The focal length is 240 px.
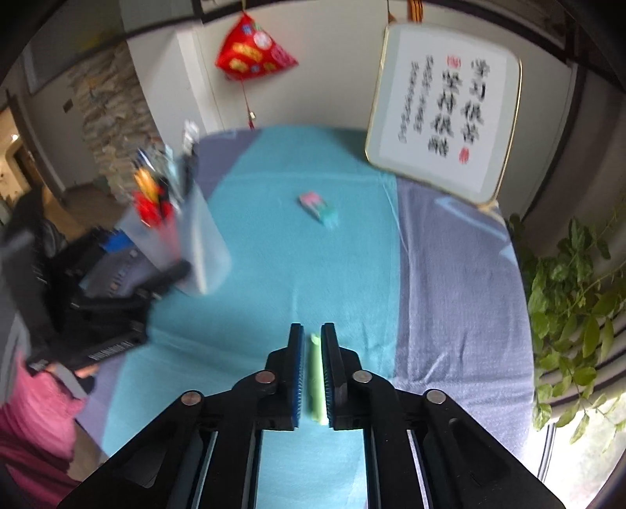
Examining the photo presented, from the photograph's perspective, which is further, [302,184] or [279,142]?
[279,142]

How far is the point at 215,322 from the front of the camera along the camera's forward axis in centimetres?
20.3

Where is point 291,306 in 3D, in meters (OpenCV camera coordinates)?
(-0.017, 0.034, 0.207)

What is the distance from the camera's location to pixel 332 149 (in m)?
0.35

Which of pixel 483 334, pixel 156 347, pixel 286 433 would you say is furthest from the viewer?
pixel 156 347

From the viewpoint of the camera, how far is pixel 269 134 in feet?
1.36

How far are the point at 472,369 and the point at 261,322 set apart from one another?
0.609 ft

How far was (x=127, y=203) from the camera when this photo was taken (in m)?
1.25

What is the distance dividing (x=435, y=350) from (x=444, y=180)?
0.22 metres

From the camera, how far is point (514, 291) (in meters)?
0.18

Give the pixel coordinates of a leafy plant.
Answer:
[567, 294]

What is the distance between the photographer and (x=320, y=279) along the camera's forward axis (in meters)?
0.22

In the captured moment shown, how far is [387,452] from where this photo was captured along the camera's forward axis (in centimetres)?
4.4

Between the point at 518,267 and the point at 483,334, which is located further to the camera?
the point at 518,267

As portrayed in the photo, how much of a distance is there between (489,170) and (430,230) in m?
0.12

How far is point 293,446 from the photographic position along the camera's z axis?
0.457ft

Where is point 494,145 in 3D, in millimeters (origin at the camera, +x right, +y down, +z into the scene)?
(228, -152, 206)

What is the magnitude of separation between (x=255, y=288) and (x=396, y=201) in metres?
0.19
